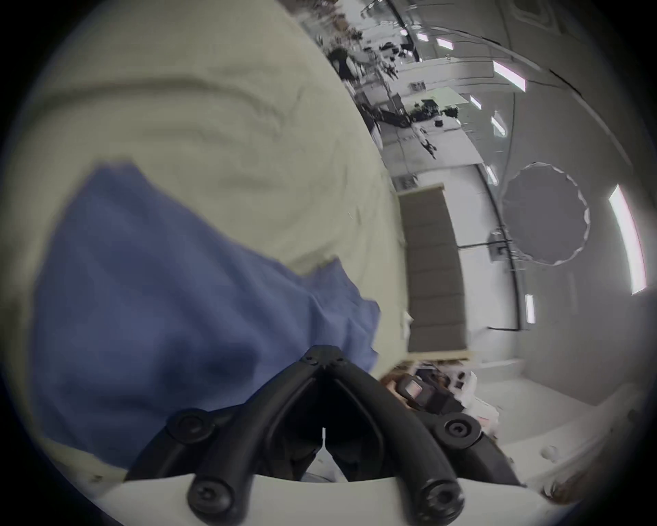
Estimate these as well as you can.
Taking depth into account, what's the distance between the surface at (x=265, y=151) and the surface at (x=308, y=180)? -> 85mm
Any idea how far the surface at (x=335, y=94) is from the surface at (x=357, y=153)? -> 232mm
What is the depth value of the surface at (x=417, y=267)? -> 1114mm
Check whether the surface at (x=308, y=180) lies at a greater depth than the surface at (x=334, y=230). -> No
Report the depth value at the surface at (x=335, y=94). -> 478mm
